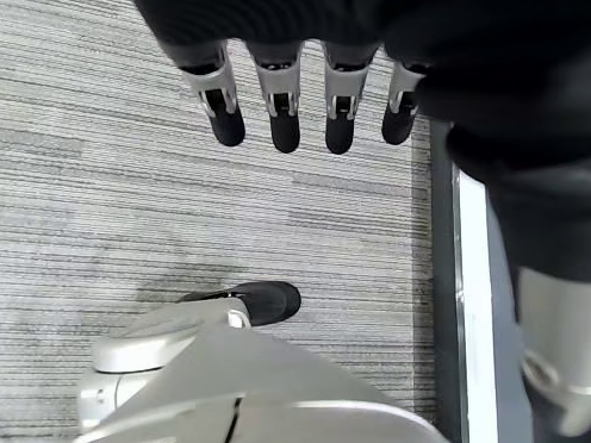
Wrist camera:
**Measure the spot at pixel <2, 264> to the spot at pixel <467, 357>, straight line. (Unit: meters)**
0.642 m

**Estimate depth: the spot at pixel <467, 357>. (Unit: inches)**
19.4 in

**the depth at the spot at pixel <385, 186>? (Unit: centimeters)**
67.7 cm

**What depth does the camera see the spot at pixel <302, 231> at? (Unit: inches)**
24.8 in

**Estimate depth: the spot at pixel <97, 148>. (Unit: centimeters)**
59.0 cm

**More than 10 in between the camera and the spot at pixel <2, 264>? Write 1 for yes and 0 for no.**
1

